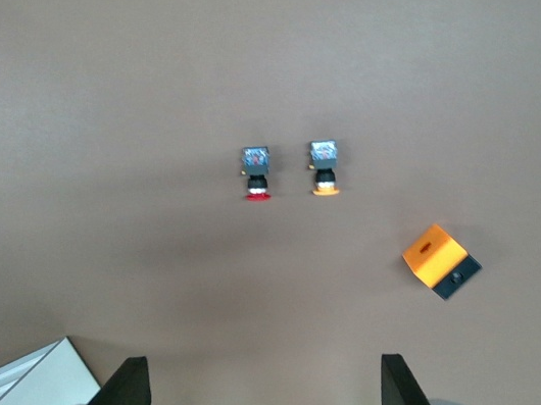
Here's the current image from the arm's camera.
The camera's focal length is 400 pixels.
Please compute the straight-line distance between the surface at column 53, row 361 and the surface at column 115, row 24. (Unit: cm) Leave out the unit. Answer: 52.3
Given 50cm, is the surface at column 161, row 378 nearer the camera than that? Return a boolean. Answer: False
How far is the surface at column 125, row 15 located from the surface at column 161, row 378? (Unit: cm) Leave out the unit. Answer: 58.7
What distance is the surface at column 265, row 340 from the camera at? (Unit: cm) Leave out the unit. Answer: 66.3
